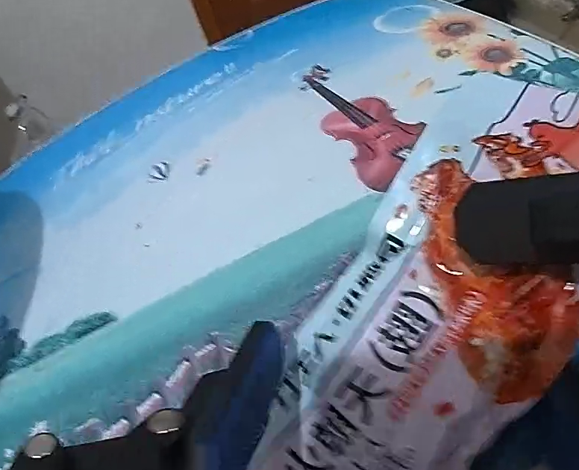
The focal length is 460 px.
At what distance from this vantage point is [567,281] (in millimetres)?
91

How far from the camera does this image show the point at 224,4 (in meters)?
1.441

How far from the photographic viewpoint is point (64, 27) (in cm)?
131.6

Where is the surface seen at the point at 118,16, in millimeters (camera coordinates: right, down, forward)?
(-619, -712, 1360)

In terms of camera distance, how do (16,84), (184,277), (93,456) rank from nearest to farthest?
(93,456) → (184,277) → (16,84)

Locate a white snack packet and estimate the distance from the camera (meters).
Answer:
(398, 400), 0.104 meters

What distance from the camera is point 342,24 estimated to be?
1.033 ft

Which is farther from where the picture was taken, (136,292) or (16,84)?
(16,84)

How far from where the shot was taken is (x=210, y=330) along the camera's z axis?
0.539ft

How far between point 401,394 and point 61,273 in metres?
0.188

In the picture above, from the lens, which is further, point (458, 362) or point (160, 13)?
point (160, 13)

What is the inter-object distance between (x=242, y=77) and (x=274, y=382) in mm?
237

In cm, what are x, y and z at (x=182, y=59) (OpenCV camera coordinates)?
(-41.0, -61.5, 154.6)

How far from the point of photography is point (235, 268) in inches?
7.09

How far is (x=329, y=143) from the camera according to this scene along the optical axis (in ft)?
0.706

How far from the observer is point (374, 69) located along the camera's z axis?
25.3 centimetres

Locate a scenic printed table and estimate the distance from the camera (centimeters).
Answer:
(159,242), 20.8 centimeters

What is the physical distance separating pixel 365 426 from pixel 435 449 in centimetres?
1.8

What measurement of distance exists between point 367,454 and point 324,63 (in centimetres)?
23.8
